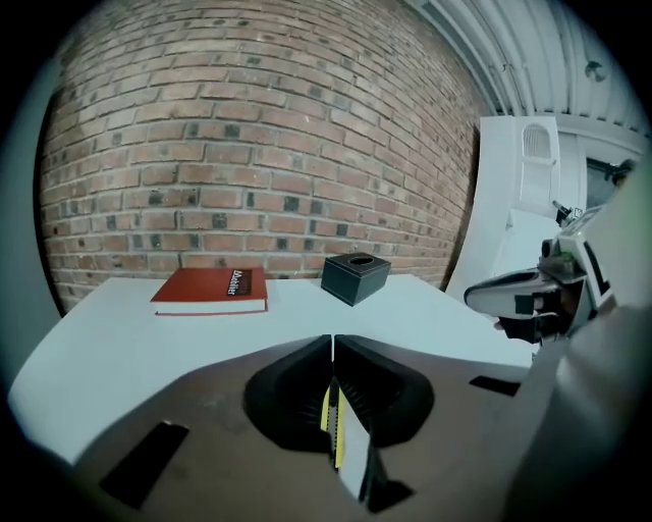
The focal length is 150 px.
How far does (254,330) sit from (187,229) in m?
0.31

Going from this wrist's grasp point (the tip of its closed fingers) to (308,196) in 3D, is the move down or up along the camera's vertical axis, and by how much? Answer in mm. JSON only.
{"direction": "up", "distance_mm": 240}

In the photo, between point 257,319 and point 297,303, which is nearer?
point 257,319

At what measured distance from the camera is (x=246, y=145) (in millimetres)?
302

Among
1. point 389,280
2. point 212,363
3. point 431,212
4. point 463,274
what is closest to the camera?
point 212,363

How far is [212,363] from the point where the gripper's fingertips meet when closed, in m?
0.21

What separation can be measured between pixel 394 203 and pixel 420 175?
0.20m

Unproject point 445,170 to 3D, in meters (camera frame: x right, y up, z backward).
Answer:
(0.619, 0.478, -0.627)

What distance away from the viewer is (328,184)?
0.43 m

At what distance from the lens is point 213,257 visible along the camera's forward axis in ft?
1.20

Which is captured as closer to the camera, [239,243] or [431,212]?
[239,243]

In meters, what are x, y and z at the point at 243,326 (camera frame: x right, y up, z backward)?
(-0.160, -0.125, -0.257)

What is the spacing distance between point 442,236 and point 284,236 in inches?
35.14

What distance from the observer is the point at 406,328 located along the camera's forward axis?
324 millimetres

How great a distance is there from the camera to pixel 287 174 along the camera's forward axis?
37.5 centimetres

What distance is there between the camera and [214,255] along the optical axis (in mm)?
364

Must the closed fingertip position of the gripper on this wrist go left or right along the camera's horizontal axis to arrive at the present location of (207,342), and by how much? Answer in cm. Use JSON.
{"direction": "left", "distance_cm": 21.1}

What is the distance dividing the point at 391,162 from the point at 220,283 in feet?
2.17

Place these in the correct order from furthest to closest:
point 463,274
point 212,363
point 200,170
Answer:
point 463,274 → point 200,170 → point 212,363

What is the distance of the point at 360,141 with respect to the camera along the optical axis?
0.41 metres

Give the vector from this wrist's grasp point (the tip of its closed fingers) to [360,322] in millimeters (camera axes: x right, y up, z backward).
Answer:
(63, -86, -219)

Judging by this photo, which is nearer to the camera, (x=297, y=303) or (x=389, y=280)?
(x=297, y=303)

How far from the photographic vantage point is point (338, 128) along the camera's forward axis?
37.5 centimetres

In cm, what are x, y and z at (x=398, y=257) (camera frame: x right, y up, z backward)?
(32.7, 1.7, -67.8)

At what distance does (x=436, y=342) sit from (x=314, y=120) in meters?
0.65

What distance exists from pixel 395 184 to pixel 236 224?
56.3cm

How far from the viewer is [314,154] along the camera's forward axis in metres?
0.38
